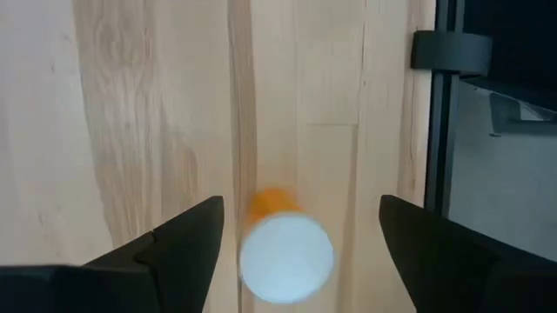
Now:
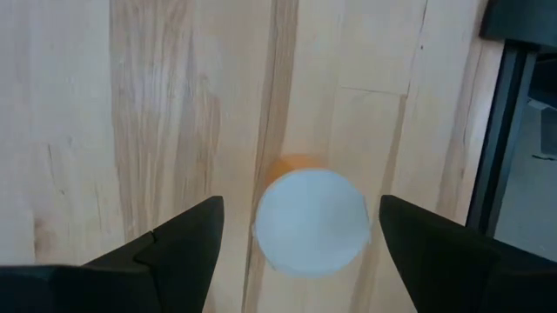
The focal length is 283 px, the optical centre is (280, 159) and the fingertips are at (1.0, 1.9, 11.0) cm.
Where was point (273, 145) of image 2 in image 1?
[248, 185]
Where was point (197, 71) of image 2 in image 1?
[170, 128]
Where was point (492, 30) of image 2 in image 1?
[419, 62]
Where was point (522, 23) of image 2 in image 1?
[441, 54]
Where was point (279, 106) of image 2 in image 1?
[249, 149]
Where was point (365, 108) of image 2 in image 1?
[324, 139]
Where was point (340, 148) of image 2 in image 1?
[307, 178]
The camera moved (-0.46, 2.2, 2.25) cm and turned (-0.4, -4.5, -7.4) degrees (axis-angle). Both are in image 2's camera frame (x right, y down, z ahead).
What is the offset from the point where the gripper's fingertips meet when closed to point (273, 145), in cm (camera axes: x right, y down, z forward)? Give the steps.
In image 1: (248, 185)
Lens distortion: small
With the camera's turn undone = (248, 185) rotated by (0.4, 4.5, 7.4) degrees = (267, 180)
Parallax in y = 180 − 145 = 35 px
Pixels from centre = 180 − 159 = 21 px
Depth = (focal length × move down − pixels from centre × move ahead) / parallax = (283 × 2.2 − 21 × 2.25) / 35 = (622.6 − 47.25) / 35 = 575.35 / 35 = 16.4 cm
Right of the camera = (x − centre x) × depth / focal length = (273 − 280) × 16.4 / 283 = -0.4 cm
Down from the camera = (y − centre y) × depth / focal length = (145 − 159) × 16.4 / 283 = -0.8 cm
From the fingertips = (right, down, depth) − fingertips = (-0.4, -0.8, 16.4) − (1.0, 1.9, 11.0) = (-1.4, -2.7, 5.4) cm
If I closed now, would that point be between the fingertips? no
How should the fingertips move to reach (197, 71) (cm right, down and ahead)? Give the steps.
In image 1: (170, 128)
Lens distortion: small
With the camera's turn undone = (170, 128) rotated by (0.4, 4.5, 7.4) degrees = (200, 115)
Parallax in y = 115 − 71 = 44 px
Pixels from centre = 115 − 159 = -44 px
Depth = (focal length × move down − pixels from centre × move ahead) / parallax = (283 × 2.2 − (-44) × 2.25) / 44 = (622.6 − (-99)) / 44 = 721.6 / 44 = 16.4 cm
Right of the camera = (x − centre x) × depth / focal length = (197 − 280) × 16.4 / 283 = -4.8 cm
Down from the camera = (y − centre y) × depth / focal length = (71 − 159) × 16.4 / 283 = -5.1 cm
From the fingertips = (right, down, depth) − fingertips = (-4.8, -5.1, 16.4) − (1.0, 1.9, 11.0) = (-5.8, -7.0, 5.4) cm
If I closed now, would that point be between the fingertips? no
